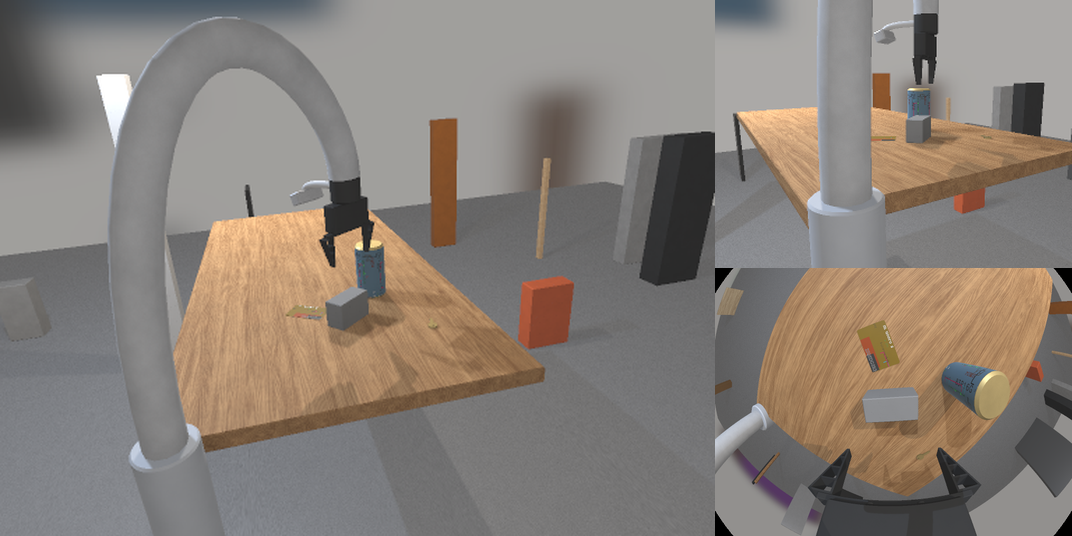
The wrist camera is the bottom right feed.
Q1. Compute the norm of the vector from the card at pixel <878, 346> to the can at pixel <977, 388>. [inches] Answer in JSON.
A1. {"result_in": 6.9}

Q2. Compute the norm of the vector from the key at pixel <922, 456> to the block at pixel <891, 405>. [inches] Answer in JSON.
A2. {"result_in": 7.3}

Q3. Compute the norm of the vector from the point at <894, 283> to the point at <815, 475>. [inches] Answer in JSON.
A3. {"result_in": 99.1}

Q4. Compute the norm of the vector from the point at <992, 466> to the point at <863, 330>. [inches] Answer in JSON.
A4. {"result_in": 108.0}

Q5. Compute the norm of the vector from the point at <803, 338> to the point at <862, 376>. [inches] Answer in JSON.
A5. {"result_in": 6.2}

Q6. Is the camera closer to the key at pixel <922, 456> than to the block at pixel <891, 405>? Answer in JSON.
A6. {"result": false}

